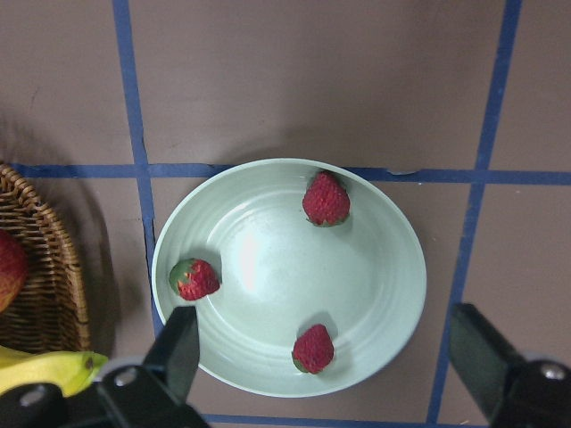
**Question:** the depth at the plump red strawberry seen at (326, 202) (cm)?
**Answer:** 26.9

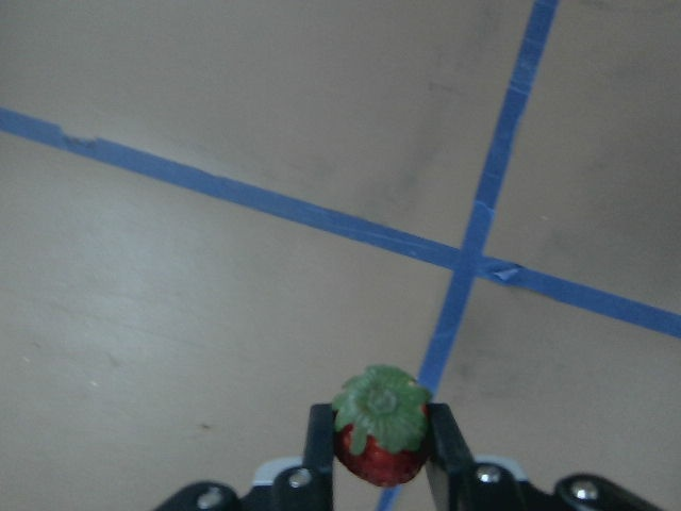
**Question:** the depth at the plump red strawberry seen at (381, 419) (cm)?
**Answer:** 14.1

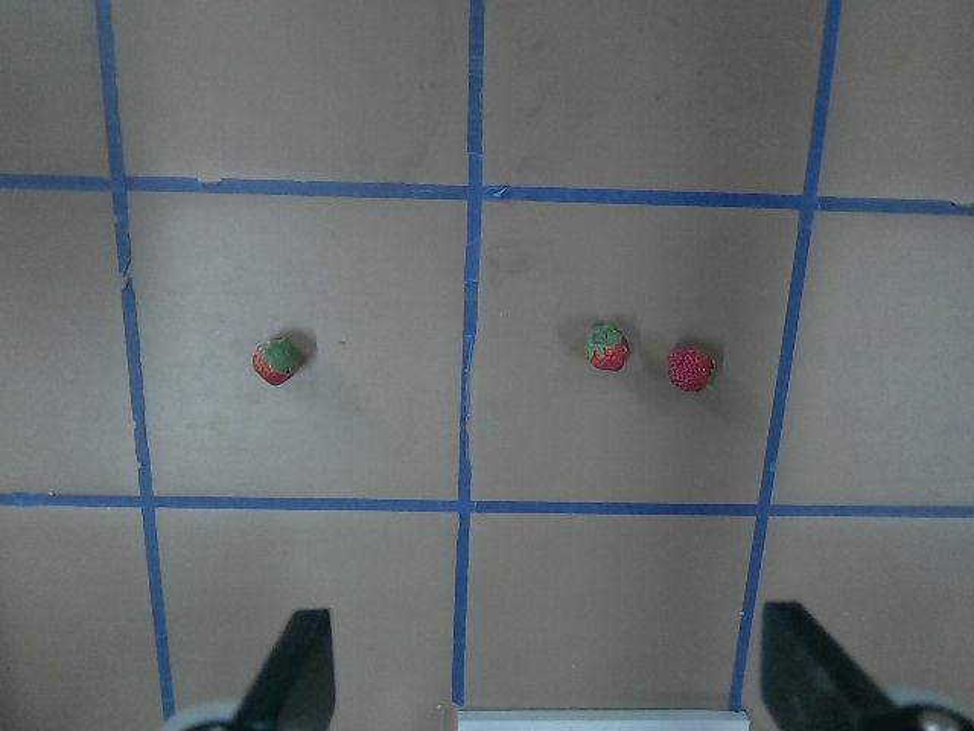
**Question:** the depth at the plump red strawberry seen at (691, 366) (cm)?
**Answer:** 50.3

